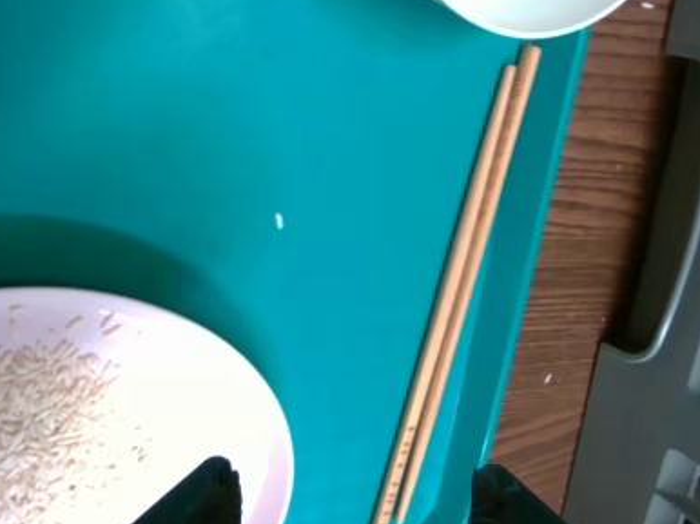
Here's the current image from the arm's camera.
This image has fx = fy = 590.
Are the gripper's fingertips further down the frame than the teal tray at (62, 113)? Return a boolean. True.
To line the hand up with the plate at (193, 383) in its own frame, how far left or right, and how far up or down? You'd move 6.2cm left and 6.2cm down.
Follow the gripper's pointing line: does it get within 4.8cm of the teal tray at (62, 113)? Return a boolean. false
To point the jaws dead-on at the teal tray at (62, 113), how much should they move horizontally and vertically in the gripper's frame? It's 9.0cm left and 3.9cm up.
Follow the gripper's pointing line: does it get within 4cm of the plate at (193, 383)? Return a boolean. false
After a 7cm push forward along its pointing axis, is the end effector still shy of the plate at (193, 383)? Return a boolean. true
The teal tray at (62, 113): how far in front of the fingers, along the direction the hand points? Something like 11.3cm.
